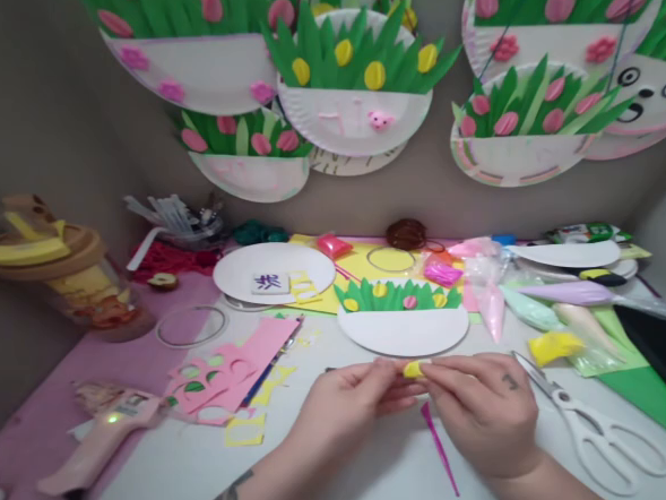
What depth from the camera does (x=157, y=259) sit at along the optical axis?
57.2cm

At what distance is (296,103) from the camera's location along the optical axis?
0.46 meters

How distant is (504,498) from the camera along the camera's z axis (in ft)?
0.71

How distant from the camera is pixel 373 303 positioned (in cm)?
47.2

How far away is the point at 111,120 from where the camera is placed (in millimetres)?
575

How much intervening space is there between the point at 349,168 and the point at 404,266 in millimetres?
205

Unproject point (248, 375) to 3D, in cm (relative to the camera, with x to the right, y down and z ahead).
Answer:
(-9.2, 18.2, 37.9)

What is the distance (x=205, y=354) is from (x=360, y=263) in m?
0.28

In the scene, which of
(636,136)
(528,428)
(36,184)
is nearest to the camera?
(528,428)

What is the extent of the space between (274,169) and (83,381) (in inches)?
15.82

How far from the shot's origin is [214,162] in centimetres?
56.1

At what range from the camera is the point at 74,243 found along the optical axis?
36.0 cm

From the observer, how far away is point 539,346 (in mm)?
381

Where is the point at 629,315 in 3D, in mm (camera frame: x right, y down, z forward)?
(392, 112, 413)

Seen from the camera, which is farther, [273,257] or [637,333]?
[273,257]

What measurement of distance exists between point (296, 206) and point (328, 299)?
22.7 centimetres

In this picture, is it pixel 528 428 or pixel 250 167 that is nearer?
pixel 528 428

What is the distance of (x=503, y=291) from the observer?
47.4cm

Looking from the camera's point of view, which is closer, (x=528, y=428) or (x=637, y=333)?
(x=528, y=428)

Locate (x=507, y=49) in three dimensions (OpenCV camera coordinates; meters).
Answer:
(0.180, -0.268, 0.389)

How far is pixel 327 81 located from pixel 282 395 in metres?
0.46

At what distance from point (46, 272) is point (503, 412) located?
40.3 centimetres

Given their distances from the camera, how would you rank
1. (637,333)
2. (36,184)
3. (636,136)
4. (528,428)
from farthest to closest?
1. (36,184)
2. (636,136)
3. (637,333)
4. (528,428)
